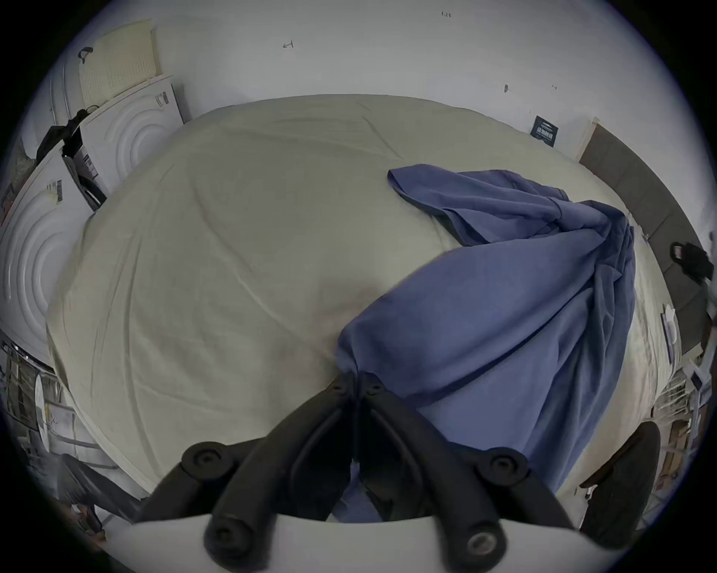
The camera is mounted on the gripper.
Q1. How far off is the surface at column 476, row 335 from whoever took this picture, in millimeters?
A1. 134

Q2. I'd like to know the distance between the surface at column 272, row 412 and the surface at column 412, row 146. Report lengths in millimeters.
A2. 366

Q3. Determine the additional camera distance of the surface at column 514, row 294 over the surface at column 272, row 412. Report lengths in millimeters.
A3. 34

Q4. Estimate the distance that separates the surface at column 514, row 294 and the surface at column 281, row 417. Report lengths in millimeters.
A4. 193

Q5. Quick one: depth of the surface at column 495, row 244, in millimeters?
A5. 161

